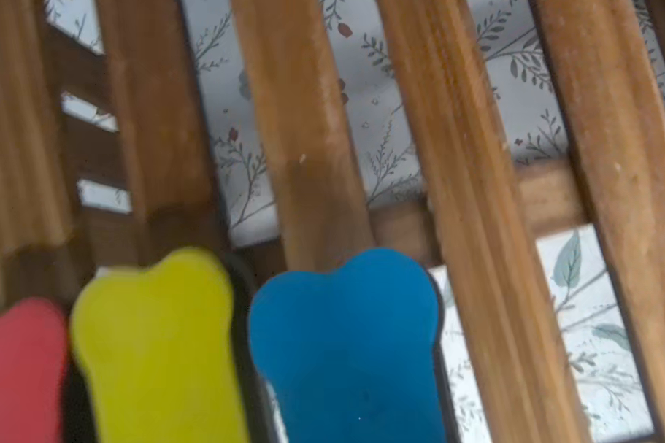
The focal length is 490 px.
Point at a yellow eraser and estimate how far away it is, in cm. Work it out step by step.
Position in the image: (148, 328)
Opposite edges: (98, 441), (244, 415)
Size in pixels = √((244 − 98)² + (441 − 415)²) = 148 px
True size ≈ 3.4 cm
Depth = focal length × true size ÷ size in pixels = 490 × 3.4 ÷ 148 = 11.3 cm
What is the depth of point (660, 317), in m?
0.116
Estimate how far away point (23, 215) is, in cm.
13.6
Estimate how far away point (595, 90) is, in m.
0.121
